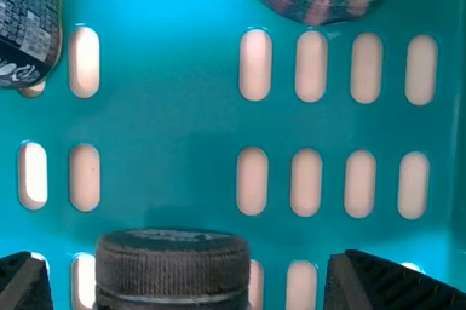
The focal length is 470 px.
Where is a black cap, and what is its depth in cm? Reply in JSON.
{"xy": [160, 275], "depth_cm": 10.6}
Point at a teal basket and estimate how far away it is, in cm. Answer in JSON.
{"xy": [167, 121], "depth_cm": 15.9}
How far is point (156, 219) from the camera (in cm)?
16.2
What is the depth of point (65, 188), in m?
0.162
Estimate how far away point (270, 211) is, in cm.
16.1
